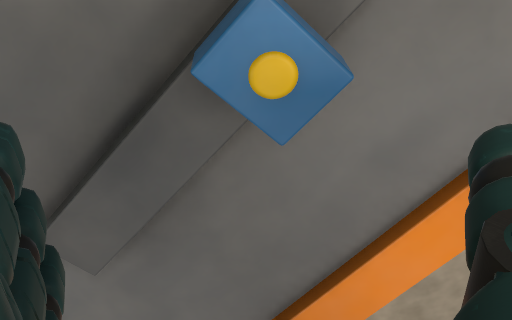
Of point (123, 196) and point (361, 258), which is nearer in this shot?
point (123, 196)

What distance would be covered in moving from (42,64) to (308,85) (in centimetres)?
17.3

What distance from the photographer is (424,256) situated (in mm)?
361

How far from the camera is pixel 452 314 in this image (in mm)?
1731

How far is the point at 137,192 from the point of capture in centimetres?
30.8

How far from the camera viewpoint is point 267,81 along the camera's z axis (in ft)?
0.70

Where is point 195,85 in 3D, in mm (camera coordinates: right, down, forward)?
(-35, -44, 271)

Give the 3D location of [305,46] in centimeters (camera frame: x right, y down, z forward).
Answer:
(2.2, -5.1, 20.8)

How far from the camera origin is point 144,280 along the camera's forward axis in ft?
1.25

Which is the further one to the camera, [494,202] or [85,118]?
[85,118]

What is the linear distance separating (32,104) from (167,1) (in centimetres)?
11.3

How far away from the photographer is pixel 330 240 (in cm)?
36.9

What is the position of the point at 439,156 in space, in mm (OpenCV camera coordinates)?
(132, -3, 333)

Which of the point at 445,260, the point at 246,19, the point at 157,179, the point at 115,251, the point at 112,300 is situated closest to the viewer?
the point at 246,19

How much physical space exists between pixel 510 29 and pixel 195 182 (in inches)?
9.01

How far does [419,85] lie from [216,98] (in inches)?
5.29

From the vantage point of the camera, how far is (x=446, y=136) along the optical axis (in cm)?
32.4

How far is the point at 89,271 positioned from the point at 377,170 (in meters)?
0.22

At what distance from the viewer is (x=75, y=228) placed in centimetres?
32.1

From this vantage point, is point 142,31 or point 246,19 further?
point 142,31

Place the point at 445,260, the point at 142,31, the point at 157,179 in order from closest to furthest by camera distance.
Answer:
the point at 142,31 → the point at 157,179 → the point at 445,260

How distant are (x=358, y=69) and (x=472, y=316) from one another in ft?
0.72

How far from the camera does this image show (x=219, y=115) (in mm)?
281
